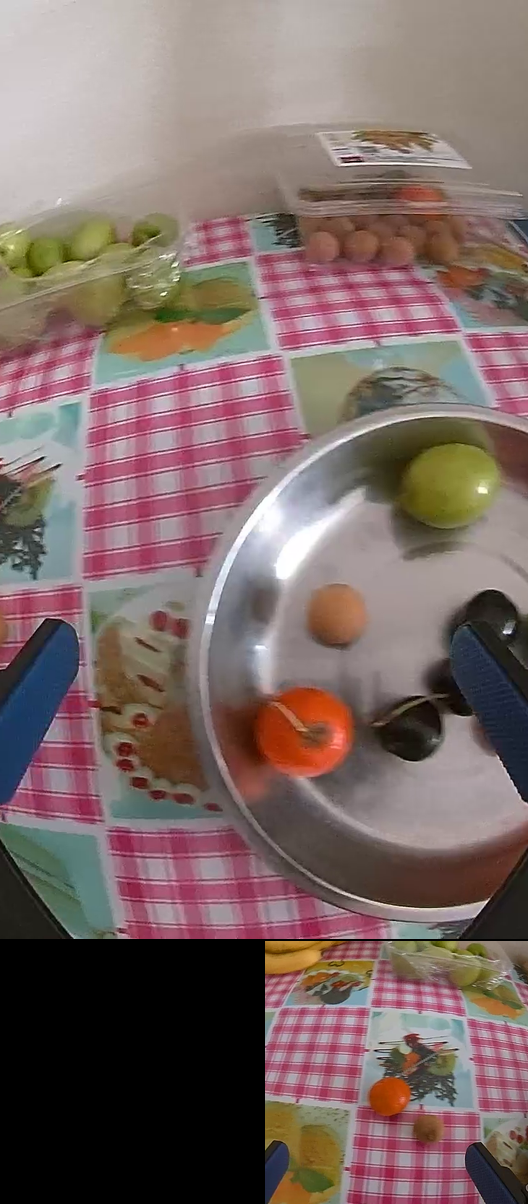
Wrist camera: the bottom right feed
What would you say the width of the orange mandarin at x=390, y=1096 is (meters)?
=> 0.036 meters
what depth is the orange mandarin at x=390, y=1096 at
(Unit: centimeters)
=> 17.5 centimeters
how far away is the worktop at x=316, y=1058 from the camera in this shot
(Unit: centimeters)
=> 22.7 centimeters
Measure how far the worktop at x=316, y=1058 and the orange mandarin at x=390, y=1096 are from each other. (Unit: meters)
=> 0.100 meters
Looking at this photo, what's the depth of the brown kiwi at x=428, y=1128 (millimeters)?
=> 171 millimeters
